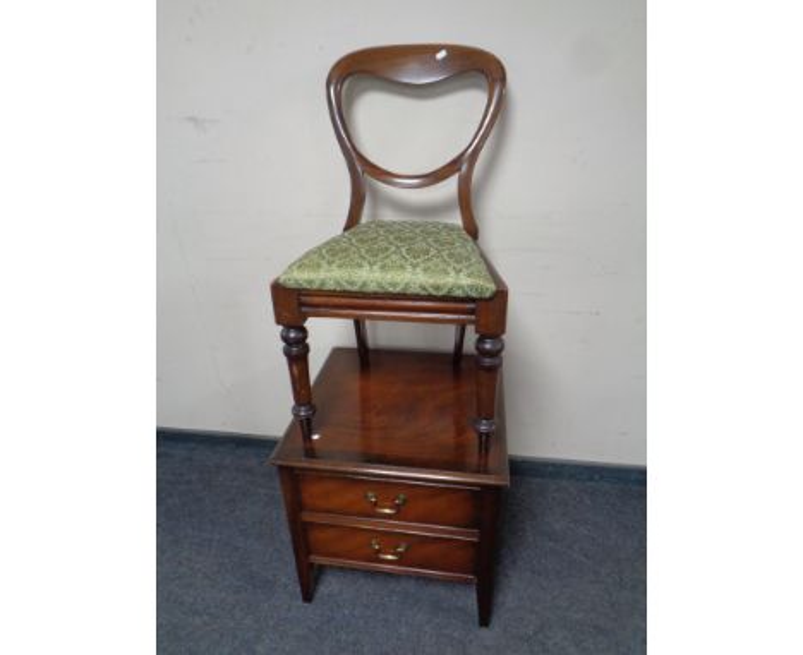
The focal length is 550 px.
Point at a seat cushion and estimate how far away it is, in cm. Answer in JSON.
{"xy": [395, 261], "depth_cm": 112.5}
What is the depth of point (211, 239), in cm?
168.5
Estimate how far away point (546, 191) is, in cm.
147.3
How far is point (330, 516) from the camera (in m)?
1.32
